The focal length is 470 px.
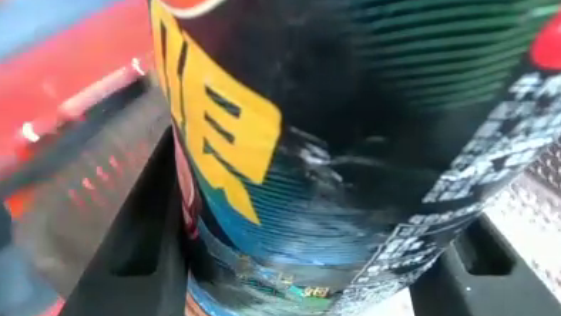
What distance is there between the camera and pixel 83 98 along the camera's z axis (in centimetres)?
28.3

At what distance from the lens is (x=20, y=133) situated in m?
0.266

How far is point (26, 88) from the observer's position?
0.276 meters

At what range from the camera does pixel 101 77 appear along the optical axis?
0.945 ft

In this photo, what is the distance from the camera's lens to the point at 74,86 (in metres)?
0.283

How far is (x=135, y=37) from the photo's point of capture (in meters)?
0.299
